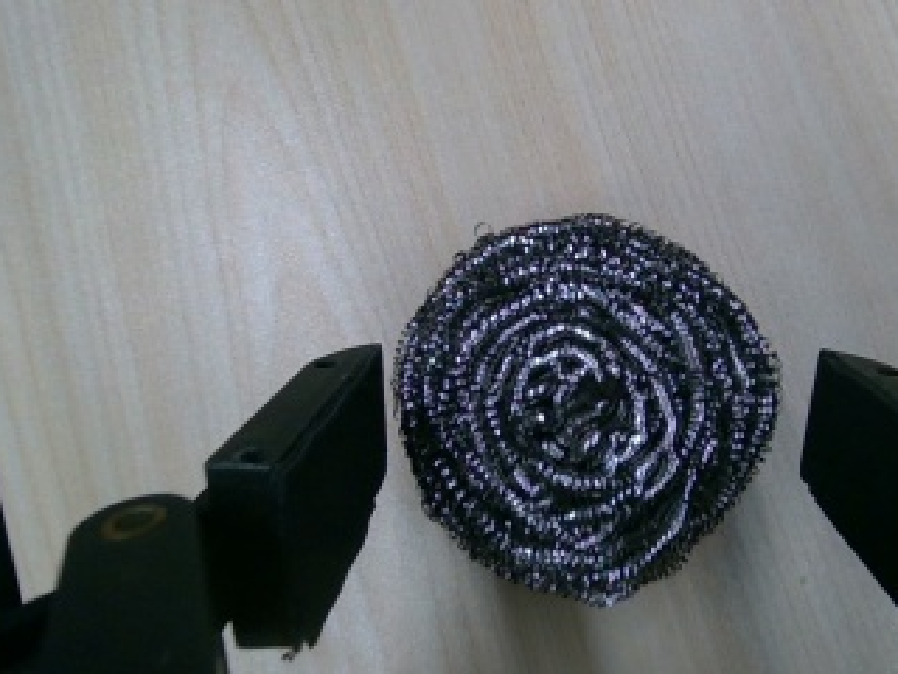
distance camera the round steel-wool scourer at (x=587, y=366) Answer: 0.087 meters or so.
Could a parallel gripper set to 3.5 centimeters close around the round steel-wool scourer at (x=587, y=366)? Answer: no
